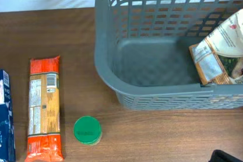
[request] What would a ruler say the long packet at pixel (45, 110) is, lengthwise?
[reply] 295 millimetres
[request] Tell me how far into the scene the table at pixel (158, 160) sits, measured from the camera.
[reply] 506 millimetres
[request] the long packet at pixel (45, 110) how wide
[reply] 86 millimetres
[request] Not the length, the width: how wide is the jar at pixel (87, 130)?
[reply] 67 millimetres
